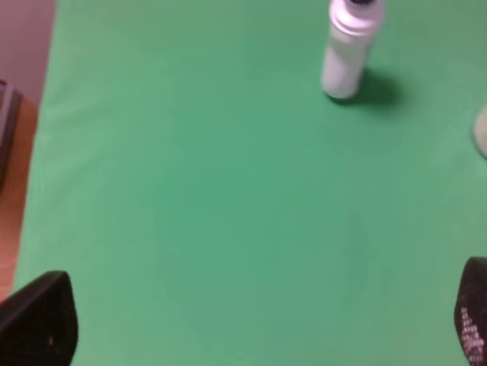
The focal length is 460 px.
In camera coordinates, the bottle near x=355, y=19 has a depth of 0.339 m.
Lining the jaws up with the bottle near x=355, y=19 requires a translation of 0.077 m right and 0.054 m up.
